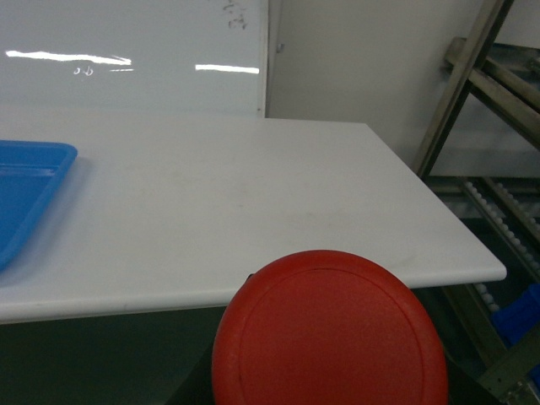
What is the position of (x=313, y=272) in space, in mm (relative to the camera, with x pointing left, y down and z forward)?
(-7, 13, 71)

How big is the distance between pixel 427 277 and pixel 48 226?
485mm

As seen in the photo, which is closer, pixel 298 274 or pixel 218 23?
pixel 298 274

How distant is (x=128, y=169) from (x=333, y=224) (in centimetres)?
33.3

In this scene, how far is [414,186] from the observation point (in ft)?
2.10

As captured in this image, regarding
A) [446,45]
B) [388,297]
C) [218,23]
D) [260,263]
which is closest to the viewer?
[388,297]

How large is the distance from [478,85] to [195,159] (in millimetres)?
850

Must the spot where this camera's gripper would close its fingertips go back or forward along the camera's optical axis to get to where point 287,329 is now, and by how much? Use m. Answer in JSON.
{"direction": "back", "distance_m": 0.032}

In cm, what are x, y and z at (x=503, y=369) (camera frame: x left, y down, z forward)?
(-54.7, 38.5, 83.3)

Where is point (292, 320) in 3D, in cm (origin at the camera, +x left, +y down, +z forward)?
(-0.3, 2.2, 6.9)

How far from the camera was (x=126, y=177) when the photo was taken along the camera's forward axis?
0.52 metres

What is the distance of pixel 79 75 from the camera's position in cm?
68.4

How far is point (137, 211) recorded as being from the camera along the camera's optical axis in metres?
0.47

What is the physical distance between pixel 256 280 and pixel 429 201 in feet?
1.97

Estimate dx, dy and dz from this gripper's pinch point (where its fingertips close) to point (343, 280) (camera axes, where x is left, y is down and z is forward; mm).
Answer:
(-4, -9, -33)

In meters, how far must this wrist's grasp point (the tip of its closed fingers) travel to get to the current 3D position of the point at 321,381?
0.04

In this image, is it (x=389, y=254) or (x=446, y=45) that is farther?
(x=446, y=45)

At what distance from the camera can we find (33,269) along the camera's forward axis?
0.36 m

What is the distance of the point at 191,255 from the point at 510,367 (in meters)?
0.84

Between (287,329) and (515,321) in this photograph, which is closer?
(287,329)

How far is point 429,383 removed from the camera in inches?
2.45

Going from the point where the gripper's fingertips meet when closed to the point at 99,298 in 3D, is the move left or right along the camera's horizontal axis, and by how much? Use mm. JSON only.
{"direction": "left", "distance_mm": 193}

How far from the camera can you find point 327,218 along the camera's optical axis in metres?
0.52

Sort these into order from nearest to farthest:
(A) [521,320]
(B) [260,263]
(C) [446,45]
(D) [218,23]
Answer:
1. (B) [260,263]
2. (D) [218,23]
3. (A) [521,320]
4. (C) [446,45]

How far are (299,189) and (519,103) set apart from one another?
2.292 ft

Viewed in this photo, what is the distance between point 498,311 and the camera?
100.4cm

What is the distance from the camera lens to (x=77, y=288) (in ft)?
1.17
